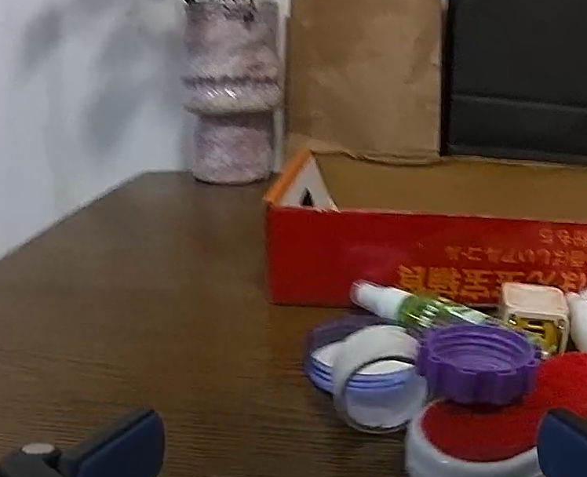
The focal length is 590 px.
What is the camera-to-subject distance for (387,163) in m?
0.589

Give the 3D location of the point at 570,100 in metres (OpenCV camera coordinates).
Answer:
(0.345, -0.178, 0.666)

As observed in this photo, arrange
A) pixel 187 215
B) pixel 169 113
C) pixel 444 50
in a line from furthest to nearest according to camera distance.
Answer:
pixel 169 113 → pixel 444 50 → pixel 187 215

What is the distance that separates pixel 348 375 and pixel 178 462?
8.8 cm

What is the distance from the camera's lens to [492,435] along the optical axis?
0.215m

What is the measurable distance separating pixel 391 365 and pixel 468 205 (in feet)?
1.186

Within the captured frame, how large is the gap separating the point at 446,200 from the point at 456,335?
1.182 feet

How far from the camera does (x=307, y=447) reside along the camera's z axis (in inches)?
10.17

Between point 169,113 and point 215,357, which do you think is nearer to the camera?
point 215,357

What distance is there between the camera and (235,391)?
0.306 meters

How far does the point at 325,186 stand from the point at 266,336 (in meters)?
0.271

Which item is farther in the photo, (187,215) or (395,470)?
(187,215)

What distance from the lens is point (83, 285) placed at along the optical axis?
0.445 m

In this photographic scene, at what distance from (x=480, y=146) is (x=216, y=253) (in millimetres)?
377

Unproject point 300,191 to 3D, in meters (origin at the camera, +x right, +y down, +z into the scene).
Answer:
(0.006, -0.039, 0.489)

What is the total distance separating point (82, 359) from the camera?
335 mm

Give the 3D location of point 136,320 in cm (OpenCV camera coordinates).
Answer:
(-10.7, 5.4, 38.6)

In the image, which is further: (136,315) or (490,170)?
(490,170)

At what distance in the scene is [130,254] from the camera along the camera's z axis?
0.511 metres

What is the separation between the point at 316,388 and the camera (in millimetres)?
305

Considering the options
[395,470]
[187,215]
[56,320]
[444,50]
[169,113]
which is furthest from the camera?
[169,113]

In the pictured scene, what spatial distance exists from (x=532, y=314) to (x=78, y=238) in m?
0.427

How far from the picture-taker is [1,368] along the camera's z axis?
12.70 inches
